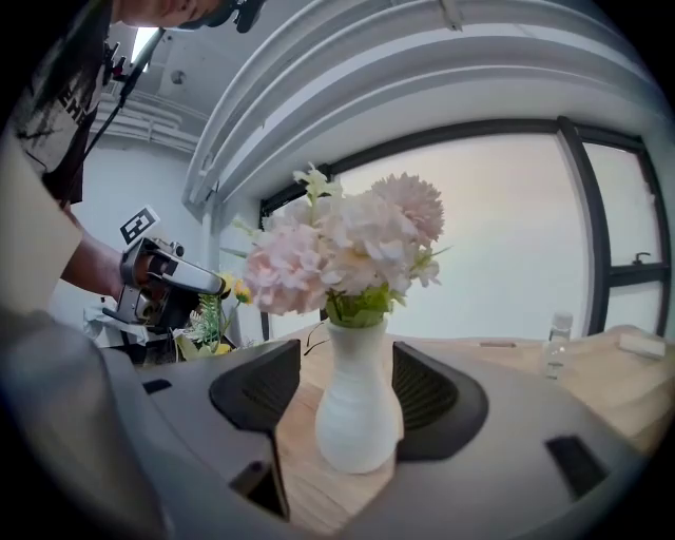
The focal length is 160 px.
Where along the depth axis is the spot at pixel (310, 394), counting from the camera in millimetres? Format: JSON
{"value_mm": 278}
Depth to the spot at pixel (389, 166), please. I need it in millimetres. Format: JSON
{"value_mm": 867}
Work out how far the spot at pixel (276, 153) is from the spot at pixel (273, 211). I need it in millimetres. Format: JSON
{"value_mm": 564}
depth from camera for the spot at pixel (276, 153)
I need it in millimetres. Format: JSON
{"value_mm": 1010}
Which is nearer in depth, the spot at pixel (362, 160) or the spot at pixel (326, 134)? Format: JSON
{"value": "spot at pixel (326, 134)"}
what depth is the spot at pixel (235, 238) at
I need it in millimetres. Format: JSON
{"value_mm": 1397}
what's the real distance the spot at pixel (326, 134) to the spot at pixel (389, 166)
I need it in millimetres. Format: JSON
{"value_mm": 423}
